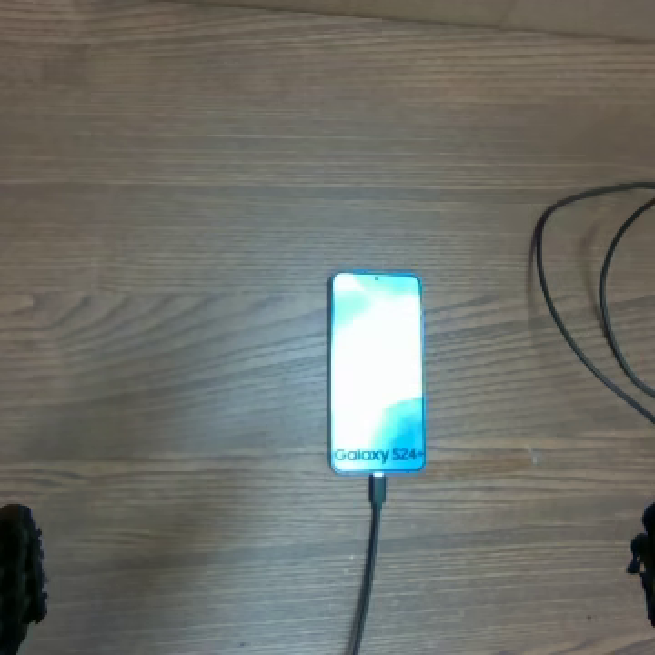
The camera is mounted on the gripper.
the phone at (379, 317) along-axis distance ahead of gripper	14.2 inches
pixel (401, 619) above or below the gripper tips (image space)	below
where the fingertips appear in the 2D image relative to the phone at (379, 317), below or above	below
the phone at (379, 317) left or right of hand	right
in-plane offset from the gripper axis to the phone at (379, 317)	right 1.7 inches; down 5.1 inches
